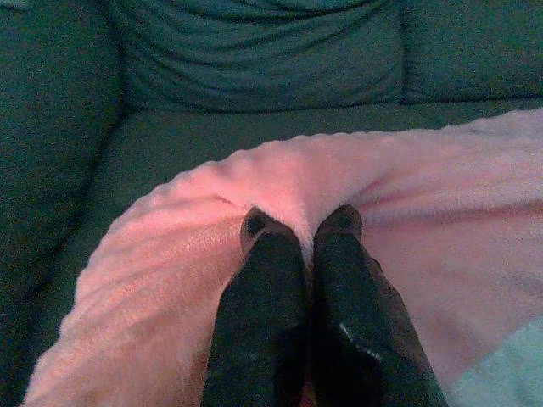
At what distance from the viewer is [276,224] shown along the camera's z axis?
83mm

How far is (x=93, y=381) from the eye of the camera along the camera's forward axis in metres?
0.07

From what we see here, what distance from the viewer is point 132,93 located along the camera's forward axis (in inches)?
20.79

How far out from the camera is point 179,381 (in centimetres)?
6.9

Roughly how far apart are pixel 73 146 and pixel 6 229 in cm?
13.3

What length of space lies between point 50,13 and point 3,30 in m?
0.09

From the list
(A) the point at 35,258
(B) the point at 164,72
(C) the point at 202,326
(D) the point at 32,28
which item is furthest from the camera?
(B) the point at 164,72

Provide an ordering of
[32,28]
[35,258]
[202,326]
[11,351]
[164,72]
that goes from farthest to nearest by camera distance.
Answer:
[164,72], [32,28], [35,258], [11,351], [202,326]

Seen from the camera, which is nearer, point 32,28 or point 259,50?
point 32,28

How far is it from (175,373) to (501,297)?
86 millimetres

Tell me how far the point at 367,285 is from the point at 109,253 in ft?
0.34

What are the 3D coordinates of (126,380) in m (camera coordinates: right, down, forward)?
(-0.031, 0.037, 0.072)

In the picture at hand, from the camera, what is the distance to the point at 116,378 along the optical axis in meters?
0.07

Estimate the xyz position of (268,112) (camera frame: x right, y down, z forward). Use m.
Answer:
(-0.010, -0.145, 0.555)

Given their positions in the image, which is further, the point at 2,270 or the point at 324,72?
the point at 324,72

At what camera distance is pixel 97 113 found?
16.24 inches

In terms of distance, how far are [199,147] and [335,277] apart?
41.5 centimetres

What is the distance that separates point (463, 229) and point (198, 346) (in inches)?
3.53

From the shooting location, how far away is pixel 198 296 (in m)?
0.09

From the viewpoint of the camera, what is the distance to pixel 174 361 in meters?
0.07

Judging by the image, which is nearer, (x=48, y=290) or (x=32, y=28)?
(x=48, y=290)

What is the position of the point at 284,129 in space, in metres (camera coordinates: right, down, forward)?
(0.015, -0.109, 0.513)

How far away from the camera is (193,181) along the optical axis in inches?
5.43
